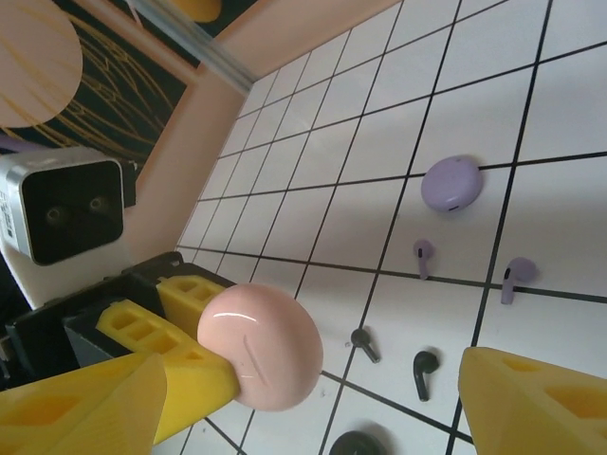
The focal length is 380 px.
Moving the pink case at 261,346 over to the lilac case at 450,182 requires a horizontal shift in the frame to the right.
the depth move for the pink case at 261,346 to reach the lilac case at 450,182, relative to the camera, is farther
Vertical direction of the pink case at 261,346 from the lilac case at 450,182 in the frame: down
